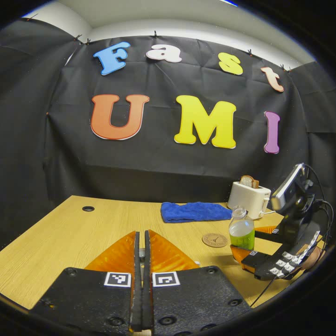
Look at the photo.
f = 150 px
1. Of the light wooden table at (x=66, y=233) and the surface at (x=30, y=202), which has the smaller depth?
light wooden table at (x=66, y=233)
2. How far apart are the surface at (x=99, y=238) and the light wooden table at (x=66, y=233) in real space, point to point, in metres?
0.104
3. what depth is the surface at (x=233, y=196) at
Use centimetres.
68.5
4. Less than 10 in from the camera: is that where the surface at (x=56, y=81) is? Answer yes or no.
No.
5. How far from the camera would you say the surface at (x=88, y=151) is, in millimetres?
651
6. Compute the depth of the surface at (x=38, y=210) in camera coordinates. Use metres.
0.538
